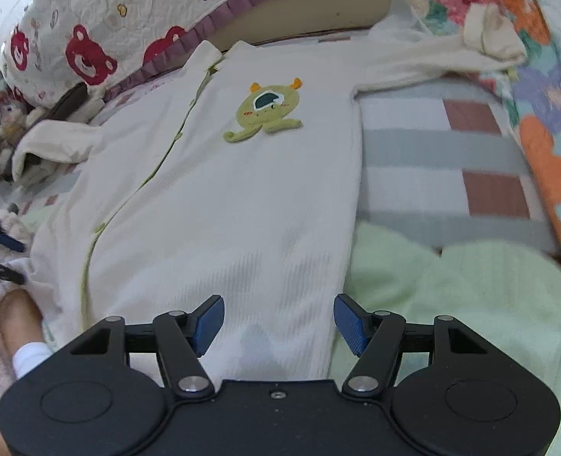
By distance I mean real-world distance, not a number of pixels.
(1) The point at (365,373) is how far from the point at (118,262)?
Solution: Estimated: 24.6 cm.
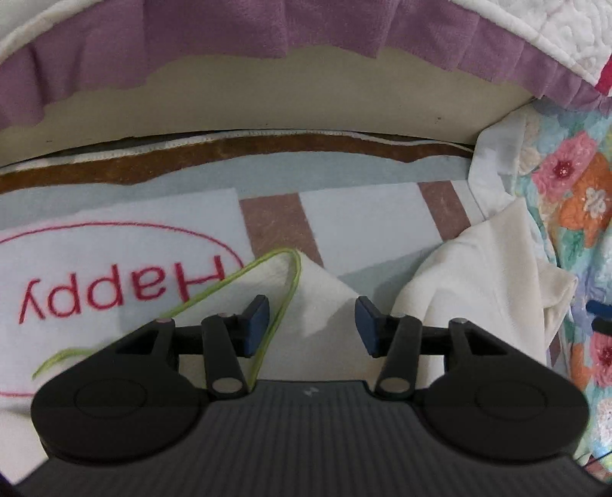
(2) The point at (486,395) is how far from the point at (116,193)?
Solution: Estimated: 23.0 cm.
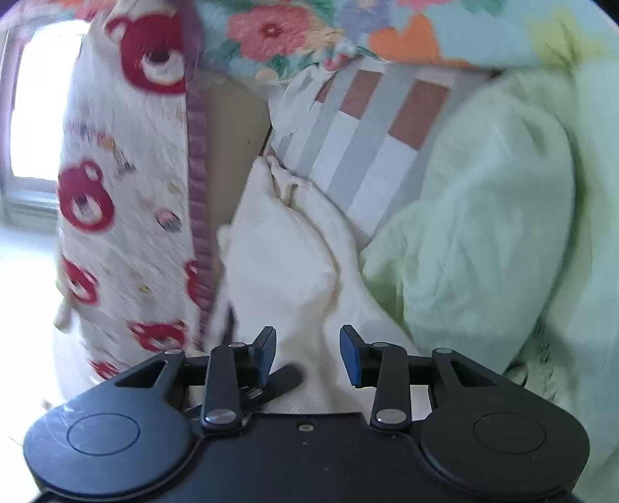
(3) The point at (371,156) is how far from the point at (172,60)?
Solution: Estimated: 48.2 cm.
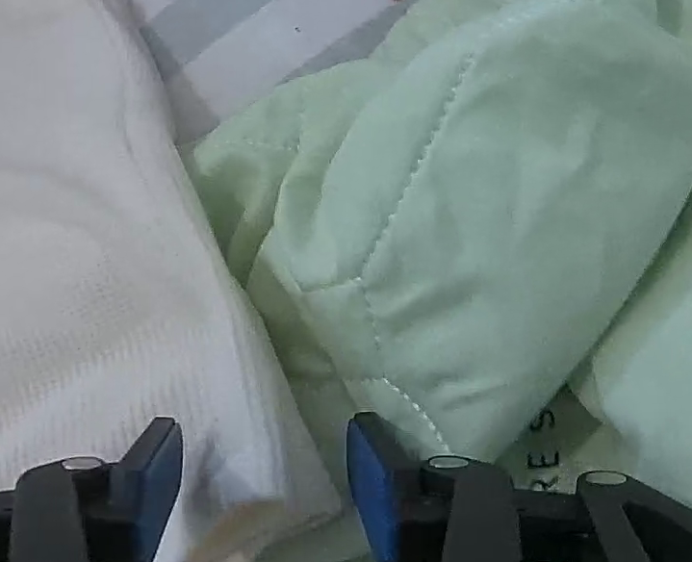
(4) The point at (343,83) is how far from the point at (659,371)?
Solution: Estimated: 11.7 cm.
